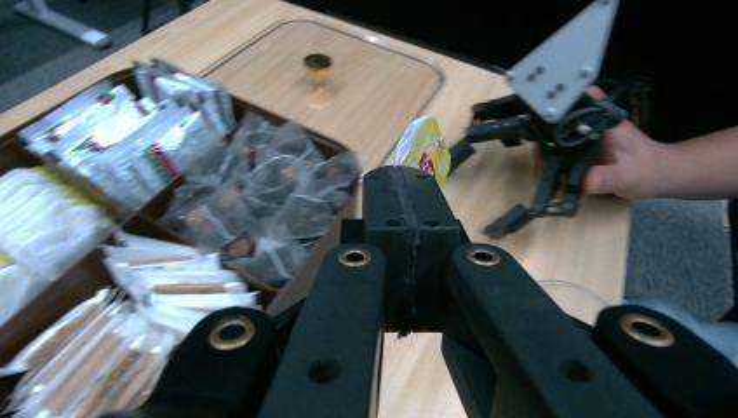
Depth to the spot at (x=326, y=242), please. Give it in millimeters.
251
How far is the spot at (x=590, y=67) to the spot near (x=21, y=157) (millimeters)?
423
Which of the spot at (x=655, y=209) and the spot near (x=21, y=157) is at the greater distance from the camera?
spot at (x=655, y=209)
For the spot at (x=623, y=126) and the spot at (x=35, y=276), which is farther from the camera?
spot at (x=623, y=126)
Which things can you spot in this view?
I can see a divided brown tray of packets and mesh tea bags, a clear lid with a gold knob, a small yellow packet, black gripper parts and someone's hand on a wooden table.
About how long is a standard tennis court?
A standard tennis court is about 23.77 metres (78 feet) long.
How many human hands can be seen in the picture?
Just one.
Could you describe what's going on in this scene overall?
A black gripper points out over a light wooden table, with a compartment tray full of wrapped packets and mesh bags on the left. On the right, a person's hand holds another black mechanical gripper near a small yellow packet. A clear lid with a gold knob lies towards the back.
